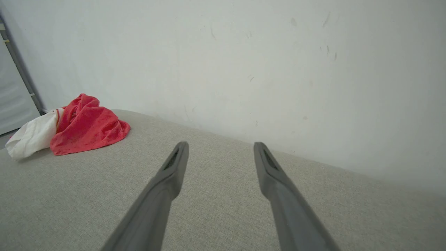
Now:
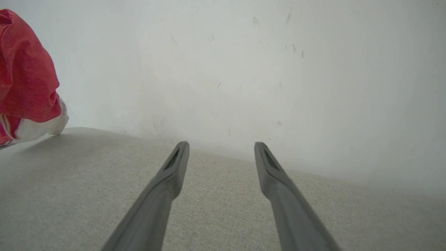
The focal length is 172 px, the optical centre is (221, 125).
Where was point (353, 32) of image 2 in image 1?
[386, 40]
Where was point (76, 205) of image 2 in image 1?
[142, 176]
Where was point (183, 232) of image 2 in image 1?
[231, 202]
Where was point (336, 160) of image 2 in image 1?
[355, 155]
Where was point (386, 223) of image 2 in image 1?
[395, 211]
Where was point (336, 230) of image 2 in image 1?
[353, 211]
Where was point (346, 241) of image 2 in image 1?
[360, 220]
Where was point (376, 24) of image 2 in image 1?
[409, 34]
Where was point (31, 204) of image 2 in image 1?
[105, 174]
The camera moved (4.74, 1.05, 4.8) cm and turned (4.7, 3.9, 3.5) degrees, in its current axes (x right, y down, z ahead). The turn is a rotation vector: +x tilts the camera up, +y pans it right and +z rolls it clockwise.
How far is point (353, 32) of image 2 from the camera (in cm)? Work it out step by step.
Match in image 1: (386, 40)
Lens distortion: too large to triangulate
Depth ≈ 28.9 cm
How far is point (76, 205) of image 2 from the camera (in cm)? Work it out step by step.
Match in image 1: (142, 176)
Lens distortion: too large to triangulate
Depth ≈ 22.0 cm
